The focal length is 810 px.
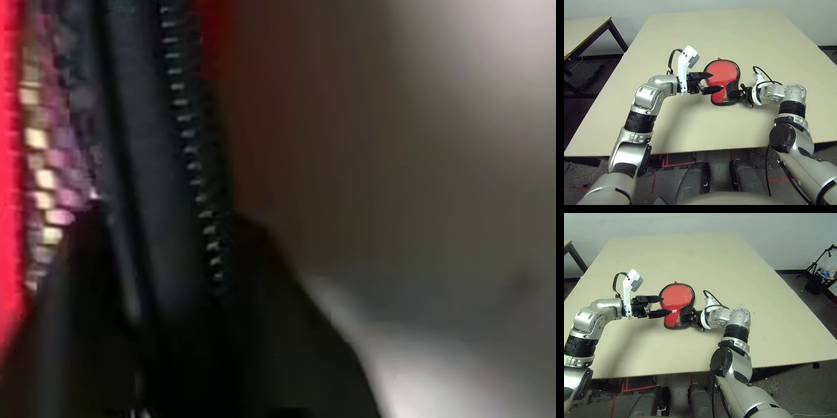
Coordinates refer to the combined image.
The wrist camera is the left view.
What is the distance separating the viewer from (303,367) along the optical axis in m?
0.10

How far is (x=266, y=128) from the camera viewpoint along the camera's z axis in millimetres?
145

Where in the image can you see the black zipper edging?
[152,35]

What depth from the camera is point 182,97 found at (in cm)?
10.1

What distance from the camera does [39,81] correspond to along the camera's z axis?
0.409 ft

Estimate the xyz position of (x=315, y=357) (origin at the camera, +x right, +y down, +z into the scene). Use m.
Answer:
(0.004, 0.017, 0.096)

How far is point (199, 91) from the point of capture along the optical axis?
0.337 ft

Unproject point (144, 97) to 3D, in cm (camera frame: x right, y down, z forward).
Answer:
(-1.7, -1.4, 10.0)

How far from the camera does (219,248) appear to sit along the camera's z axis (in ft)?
0.34

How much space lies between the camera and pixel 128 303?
0.335 ft

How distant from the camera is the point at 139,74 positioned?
10.0 cm

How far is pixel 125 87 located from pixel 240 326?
0.108 feet
